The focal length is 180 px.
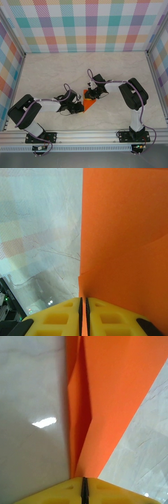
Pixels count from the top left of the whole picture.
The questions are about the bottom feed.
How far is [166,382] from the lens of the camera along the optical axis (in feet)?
0.421

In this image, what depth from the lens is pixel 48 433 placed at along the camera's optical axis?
0.228 ft

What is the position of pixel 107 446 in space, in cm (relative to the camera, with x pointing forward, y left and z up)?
(10.0, -1.3, -1.5)

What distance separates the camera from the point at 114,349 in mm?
79

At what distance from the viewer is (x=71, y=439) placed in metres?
0.079

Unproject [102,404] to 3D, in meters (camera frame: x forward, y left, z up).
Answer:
(0.084, -0.009, 0.008)

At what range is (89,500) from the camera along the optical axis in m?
0.065

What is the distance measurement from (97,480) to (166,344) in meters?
0.094

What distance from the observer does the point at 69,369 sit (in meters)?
0.066

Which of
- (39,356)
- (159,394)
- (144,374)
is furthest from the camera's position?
(159,394)

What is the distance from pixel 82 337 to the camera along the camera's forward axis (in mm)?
65

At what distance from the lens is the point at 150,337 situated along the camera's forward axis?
96 mm

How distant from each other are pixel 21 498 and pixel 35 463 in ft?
0.052

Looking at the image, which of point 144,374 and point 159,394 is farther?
point 159,394

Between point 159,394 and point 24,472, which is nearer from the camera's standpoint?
point 24,472

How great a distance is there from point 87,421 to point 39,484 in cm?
3.5

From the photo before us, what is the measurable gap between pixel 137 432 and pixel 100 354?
6.6 cm

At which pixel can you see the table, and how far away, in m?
[43,422], 0.066 m
